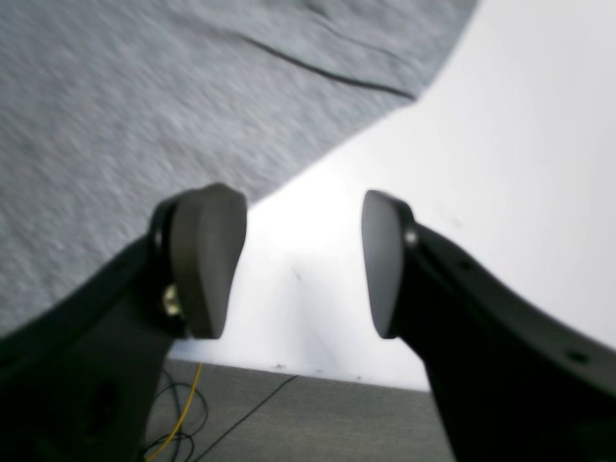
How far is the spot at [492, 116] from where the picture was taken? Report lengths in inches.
Around 8.1 inches.
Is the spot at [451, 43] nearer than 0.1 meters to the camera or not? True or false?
false
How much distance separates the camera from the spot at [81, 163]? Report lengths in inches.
That's 6.9 inches.
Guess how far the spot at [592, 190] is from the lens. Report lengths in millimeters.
That's 211 millimeters.
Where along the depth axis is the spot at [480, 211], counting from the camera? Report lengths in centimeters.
Approximately 19.7 centimeters.
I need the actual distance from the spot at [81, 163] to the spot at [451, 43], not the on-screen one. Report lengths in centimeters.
Approximately 21.4 centimeters.
